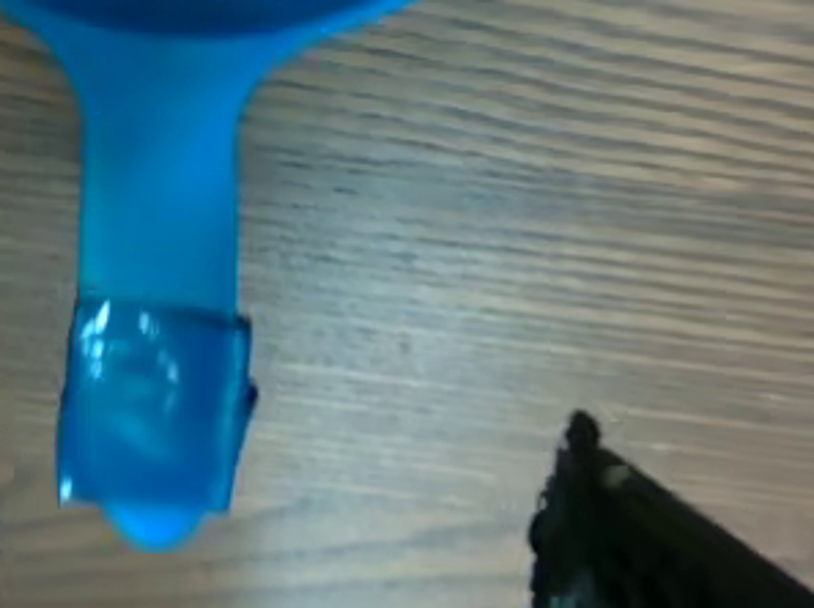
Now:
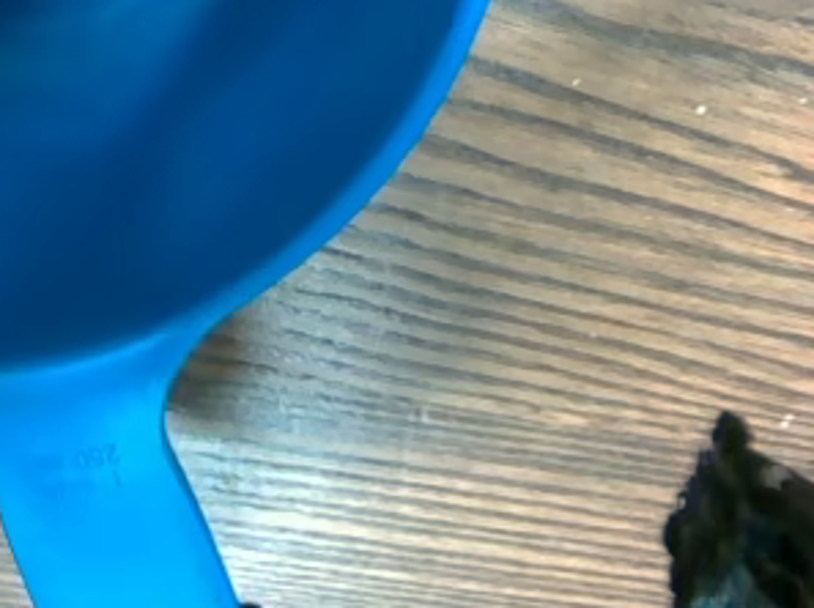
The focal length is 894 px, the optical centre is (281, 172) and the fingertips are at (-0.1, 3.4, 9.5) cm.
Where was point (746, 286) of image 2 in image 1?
out of view
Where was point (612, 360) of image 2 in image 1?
[764, 121]
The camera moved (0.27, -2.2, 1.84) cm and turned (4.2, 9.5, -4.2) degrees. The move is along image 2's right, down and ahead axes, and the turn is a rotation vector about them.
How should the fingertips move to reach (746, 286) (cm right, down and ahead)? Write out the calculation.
Match in image 1: out of view, so can't triangulate
Depth ~ 13.6 cm
Right of the camera = (x - centre x) * depth / focal length = (746 - 281) * 13.6 / 894 = 7.1 cm
Down from the camera = (y - centre y) * depth / focal length = (286 - 172) * 13.6 / 894 = 1.7 cm
From the fingertips = (right, down, depth) - fingertips = (7.1, 1.7, 13.6) - (-0.1, 3.4, 9.5) = (7.2, -1.7, 4.1) cm
Would the fingertips close on that exact spot? no
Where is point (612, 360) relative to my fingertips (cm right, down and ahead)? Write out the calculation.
Match in image 1: (764, 121)
Lens distortion: small
With the camera's turn undone = (764, 121) rotated by (-4.2, -9.5, 4.2) degrees = (587, 216)
Shift in y = 216 - 360 = -144 px
Pixels from centre = 216 - 172 = 44 px
Depth = (focal length * move down - pixels from centre * move ahead) / shift = (894 * (-2.2) - 44 * 1.84) / (-144) = (-1966.8 - 80.96) / (-144) = -2047.76 / (-144) = 14.2 cm
Right of the camera = (x - centre x) * depth / focal length = (612 - 281) * 14.2 / 894 = 5.3 cm
Down from the camera = (y - centre y) * depth / focal length = (360 - 172) * 14.2 / 894 = 3.0 cm
From the fingertips = (right, down, depth) - fingertips = (5.3, 3.0, 14.2) - (-0.1, 3.4, 9.5) = (5.4, -0.4, 4.7) cm
Would the fingertips close on that exact spot? no
